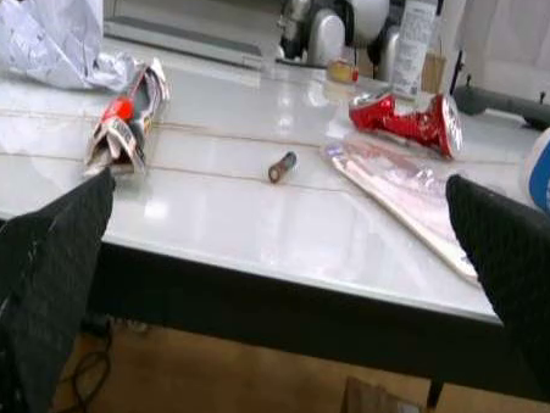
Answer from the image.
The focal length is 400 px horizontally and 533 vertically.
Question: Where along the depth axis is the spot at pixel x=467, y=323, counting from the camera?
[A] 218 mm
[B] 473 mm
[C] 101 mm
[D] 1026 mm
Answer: A

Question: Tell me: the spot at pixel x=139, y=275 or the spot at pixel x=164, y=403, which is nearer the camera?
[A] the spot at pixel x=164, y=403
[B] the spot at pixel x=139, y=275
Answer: B

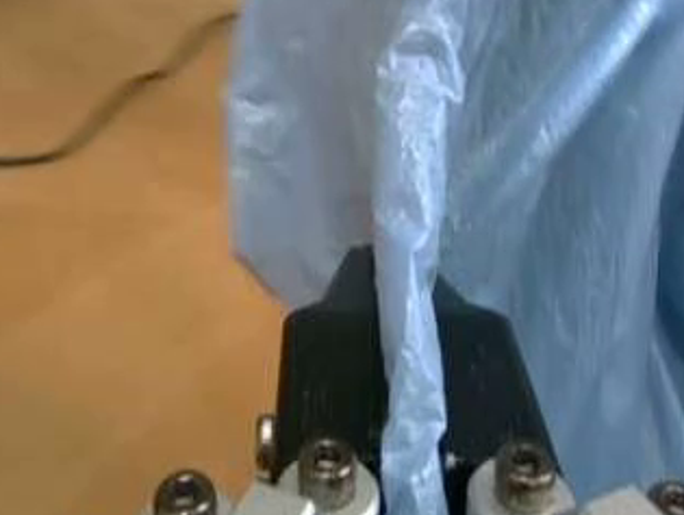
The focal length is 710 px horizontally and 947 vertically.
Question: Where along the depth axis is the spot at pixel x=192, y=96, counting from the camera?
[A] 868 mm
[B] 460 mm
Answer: A

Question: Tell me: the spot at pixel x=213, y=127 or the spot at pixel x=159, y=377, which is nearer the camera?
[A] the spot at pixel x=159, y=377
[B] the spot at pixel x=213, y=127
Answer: A

